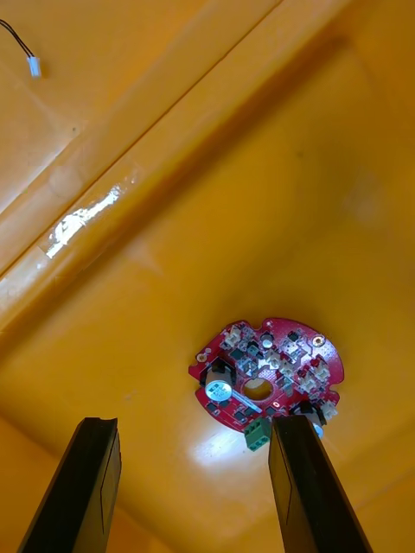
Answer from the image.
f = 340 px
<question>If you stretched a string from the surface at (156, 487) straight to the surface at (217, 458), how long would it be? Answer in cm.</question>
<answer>~5.0 cm</answer>
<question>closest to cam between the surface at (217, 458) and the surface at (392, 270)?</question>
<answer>The surface at (392, 270)</answer>
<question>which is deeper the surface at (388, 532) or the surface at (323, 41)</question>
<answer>The surface at (388, 532)</answer>
